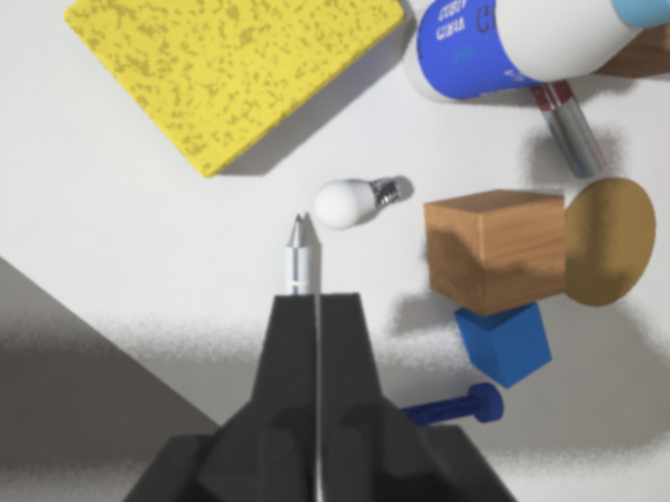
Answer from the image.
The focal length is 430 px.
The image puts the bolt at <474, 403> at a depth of 254 millimeters.
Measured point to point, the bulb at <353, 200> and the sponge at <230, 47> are 79 millimeters apart.
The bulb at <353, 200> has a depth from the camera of 193 millimeters.
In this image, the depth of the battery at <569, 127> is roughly 235 millimeters.
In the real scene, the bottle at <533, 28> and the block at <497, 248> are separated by 91 millimeters, point to point.
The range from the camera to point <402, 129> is 220 millimeters.
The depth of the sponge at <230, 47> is 159 millimeters.
